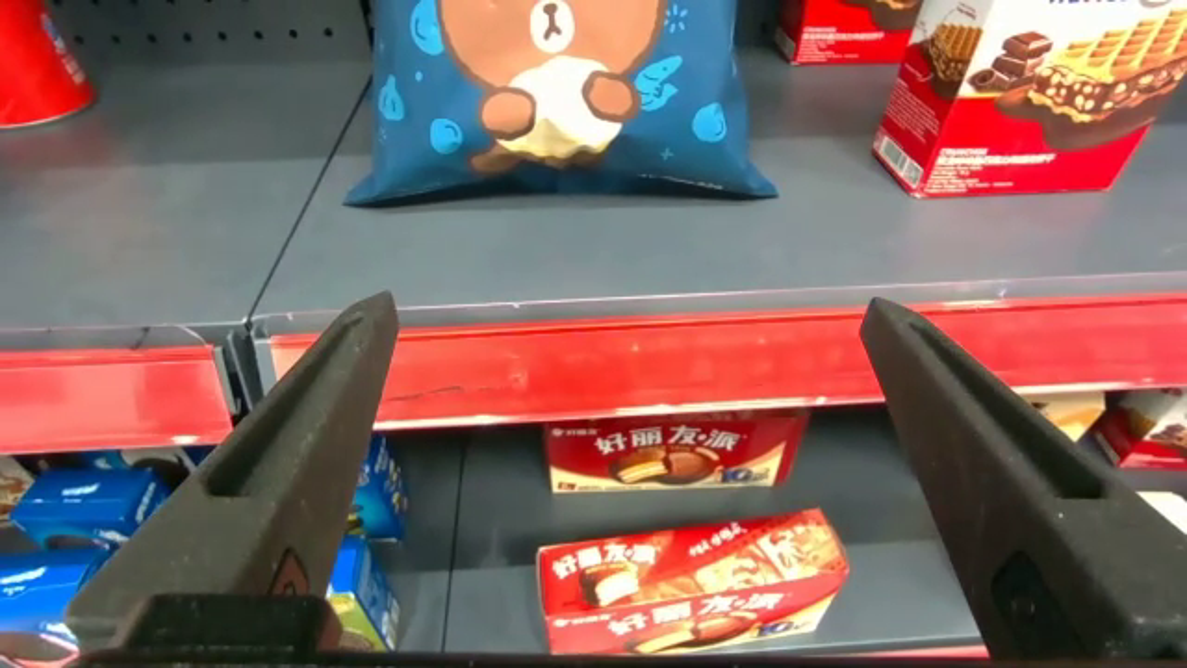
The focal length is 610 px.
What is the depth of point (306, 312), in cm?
24.4
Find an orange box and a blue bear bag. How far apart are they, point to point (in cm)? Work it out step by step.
Orange box: at (681, 590), depth ≈ 48.2 cm
Blue bear bag: at (546, 95), depth ≈ 27.1 cm
Offset across the image ≈ 32.5 cm
Depth offset = 48.2 − 27.1 = 21.1 cm
Distance = √(offset across the image² + depth offset²) = √(32.5² + 21.1²) = 38.7 cm
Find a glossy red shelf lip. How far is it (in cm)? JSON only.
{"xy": [88, 399], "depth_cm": 23.8}
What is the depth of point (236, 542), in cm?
6.9
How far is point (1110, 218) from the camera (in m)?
0.289
